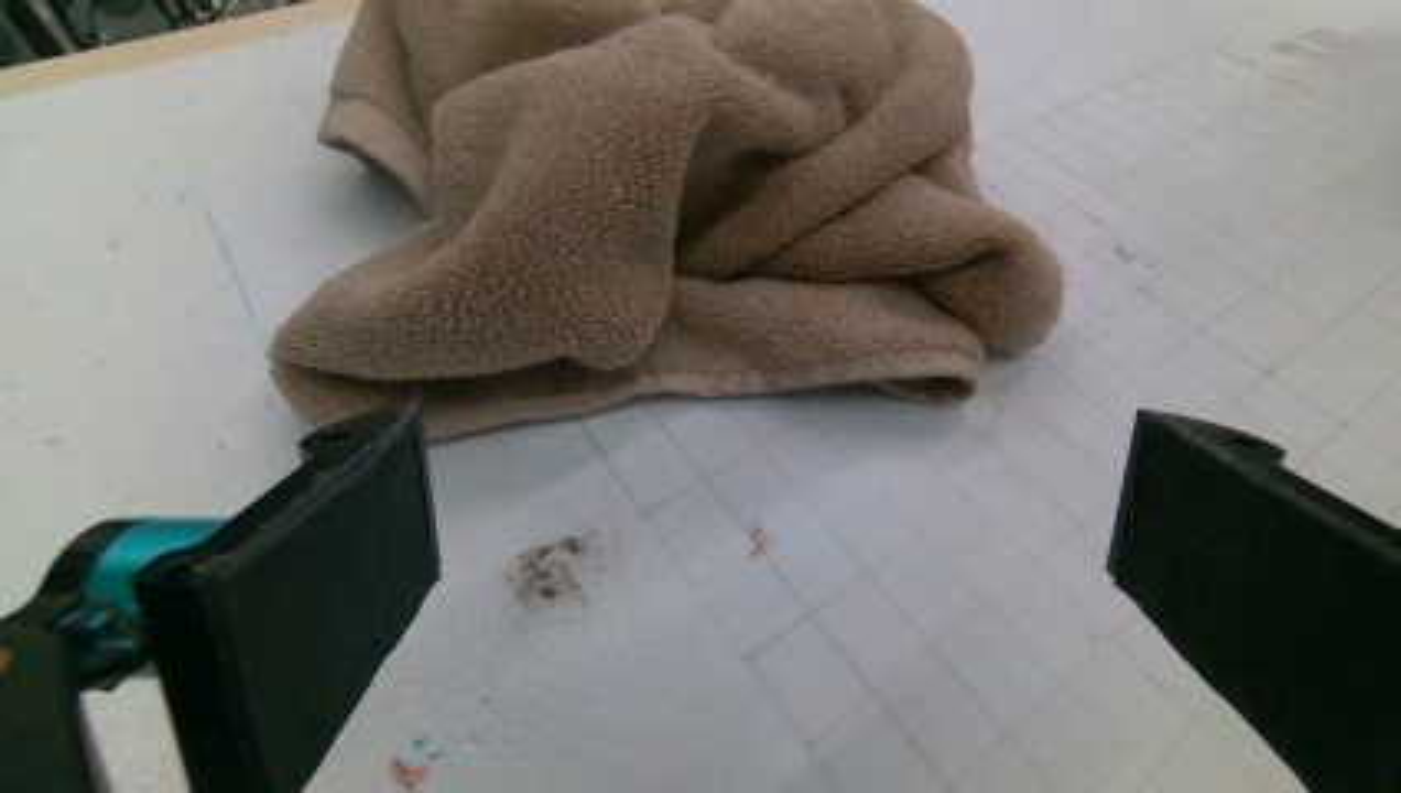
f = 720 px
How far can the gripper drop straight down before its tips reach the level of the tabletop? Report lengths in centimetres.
8.2 centimetres

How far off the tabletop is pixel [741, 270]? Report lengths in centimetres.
2.1 centimetres

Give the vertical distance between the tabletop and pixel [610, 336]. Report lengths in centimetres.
3.2 centimetres

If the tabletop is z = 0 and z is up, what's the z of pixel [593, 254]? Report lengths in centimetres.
5.1 centimetres

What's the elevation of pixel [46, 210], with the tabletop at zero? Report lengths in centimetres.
0.0 centimetres

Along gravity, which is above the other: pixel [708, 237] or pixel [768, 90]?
Pixel [768, 90]

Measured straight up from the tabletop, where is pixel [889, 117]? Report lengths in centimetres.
6.1 centimetres

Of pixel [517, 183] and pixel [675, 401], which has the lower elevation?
Pixel [675, 401]

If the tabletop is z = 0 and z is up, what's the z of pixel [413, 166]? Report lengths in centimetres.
2.6 centimetres

